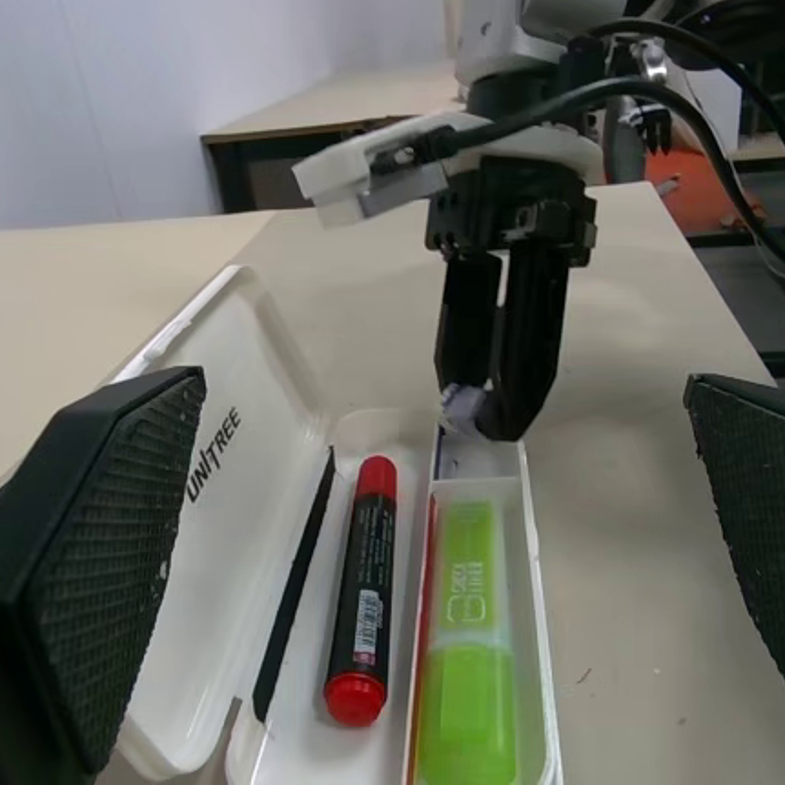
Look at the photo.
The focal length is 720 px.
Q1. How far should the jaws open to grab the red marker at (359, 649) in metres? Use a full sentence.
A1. The red marker at (359, 649) is approximately 0.016 m in width.

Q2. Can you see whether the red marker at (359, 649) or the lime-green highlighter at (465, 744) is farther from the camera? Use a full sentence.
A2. Comparing the lime-green highlighter at (465, 744) and the red marker at (359, 649), the more distant object is the red marker.

